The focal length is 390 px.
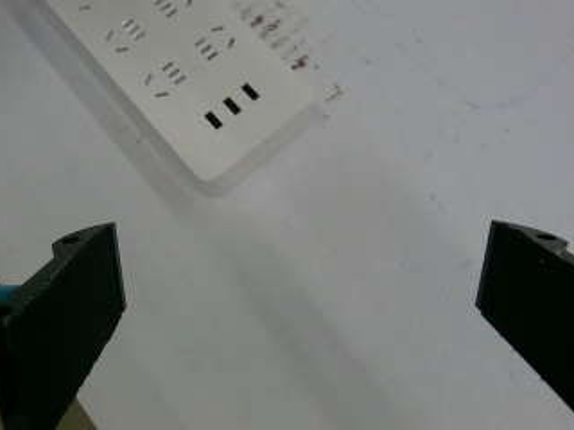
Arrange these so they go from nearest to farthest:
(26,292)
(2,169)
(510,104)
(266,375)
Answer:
1. (26,292)
2. (266,375)
3. (2,169)
4. (510,104)

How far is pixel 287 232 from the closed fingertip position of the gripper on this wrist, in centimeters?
12.6

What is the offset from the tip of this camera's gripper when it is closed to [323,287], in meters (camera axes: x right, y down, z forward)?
(0.021, 0.036, 0.119)

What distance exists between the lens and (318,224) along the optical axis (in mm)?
241

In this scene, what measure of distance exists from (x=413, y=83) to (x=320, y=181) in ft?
0.311

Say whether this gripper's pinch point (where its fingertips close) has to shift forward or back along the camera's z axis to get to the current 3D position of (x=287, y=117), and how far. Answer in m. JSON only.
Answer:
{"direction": "forward", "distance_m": 0.113}

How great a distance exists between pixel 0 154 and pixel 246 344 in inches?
7.95

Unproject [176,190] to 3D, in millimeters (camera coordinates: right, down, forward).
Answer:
(-70, -15, 242)

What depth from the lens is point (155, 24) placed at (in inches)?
9.38

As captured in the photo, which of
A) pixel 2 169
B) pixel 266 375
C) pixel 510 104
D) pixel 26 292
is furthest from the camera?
pixel 510 104

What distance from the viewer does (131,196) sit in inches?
9.44

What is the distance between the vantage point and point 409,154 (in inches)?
10.01

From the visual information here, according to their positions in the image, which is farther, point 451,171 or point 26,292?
point 451,171

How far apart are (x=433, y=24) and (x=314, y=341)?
0.754ft

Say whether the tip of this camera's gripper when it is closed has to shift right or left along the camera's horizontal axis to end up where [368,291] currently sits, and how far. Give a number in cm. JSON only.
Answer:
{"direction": "right", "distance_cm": 4.7}

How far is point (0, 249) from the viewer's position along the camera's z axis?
0.228 meters

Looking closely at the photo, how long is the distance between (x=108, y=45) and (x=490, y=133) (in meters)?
0.249

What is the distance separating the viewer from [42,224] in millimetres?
233

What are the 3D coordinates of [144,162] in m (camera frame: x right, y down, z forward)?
(-0.092, -0.034, 0.245)

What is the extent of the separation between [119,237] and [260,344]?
0.353 ft

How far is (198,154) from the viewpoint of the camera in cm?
21.8

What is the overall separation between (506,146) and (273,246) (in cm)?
16.3

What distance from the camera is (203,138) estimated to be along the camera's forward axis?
8.68 inches

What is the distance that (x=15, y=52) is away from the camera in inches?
10.26

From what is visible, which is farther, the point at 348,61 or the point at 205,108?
the point at 348,61

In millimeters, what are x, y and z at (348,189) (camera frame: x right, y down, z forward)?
(38, -16, 247)

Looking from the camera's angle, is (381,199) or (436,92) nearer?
(381,199)
